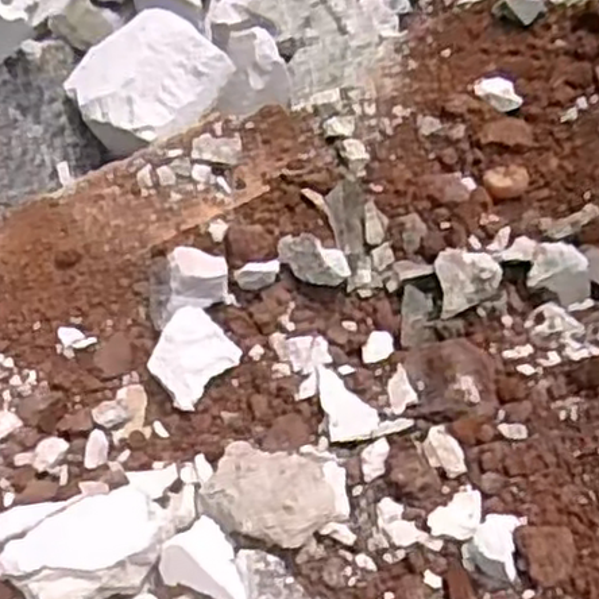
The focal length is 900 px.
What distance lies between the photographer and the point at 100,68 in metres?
1.087

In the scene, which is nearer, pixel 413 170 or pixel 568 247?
pixel 568 247

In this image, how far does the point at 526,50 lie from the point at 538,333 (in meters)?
0.402

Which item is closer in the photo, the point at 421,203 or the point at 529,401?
the point at 529,401

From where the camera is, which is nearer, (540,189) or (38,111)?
(540,189)

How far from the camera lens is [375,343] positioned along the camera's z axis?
2.796ft

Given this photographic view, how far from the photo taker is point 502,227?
36.10 inches

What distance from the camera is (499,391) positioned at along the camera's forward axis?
787 mm

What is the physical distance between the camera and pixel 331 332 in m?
0.863

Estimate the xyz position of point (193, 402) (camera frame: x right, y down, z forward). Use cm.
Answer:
(-9.8, 9.5, 82.3)

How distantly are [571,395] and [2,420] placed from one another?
512 mm

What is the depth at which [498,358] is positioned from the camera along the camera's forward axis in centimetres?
82.8

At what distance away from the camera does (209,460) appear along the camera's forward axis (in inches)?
30.92

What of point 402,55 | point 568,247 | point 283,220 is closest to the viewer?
point 568,247

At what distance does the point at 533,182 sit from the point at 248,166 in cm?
29.9

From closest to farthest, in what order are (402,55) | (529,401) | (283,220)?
(529,401) → (283,220) → (402,55)

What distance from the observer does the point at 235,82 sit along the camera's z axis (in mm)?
1145

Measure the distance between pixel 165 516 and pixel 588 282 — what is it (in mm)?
444

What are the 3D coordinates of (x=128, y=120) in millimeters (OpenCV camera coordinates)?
(-192, -201, 1016)

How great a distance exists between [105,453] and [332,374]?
0.220m

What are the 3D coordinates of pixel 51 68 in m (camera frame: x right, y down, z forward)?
(-0.311, -0.290, 1.131)

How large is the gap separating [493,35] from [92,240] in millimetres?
536

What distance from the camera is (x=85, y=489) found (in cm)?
76.5
